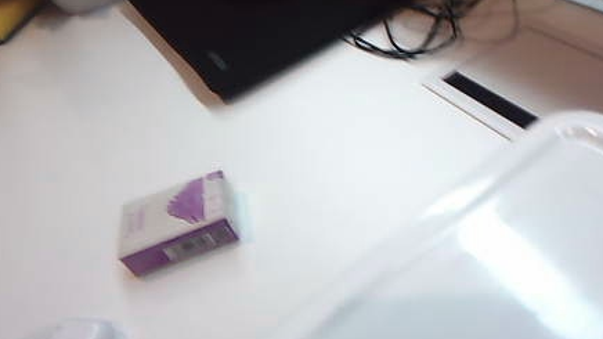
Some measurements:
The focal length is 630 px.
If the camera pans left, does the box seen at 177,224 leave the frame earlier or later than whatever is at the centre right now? Later.
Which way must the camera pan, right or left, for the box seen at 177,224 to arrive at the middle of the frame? Left.
